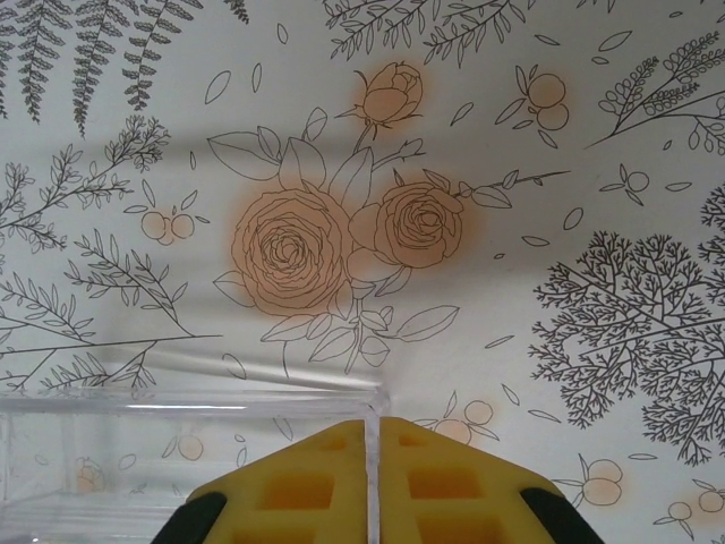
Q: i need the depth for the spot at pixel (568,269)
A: ~5.1 inches.
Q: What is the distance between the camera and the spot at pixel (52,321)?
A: ~6.2 inches.
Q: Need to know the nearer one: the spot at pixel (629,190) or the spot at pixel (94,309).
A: The spot at pixel (629,190).
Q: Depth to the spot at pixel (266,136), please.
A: ~5.5 inches.
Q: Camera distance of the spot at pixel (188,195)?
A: ~5.7 inches.
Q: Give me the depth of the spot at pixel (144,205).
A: ~5.8 inches.
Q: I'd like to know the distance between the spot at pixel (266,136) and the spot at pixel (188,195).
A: ~1.3 inches.
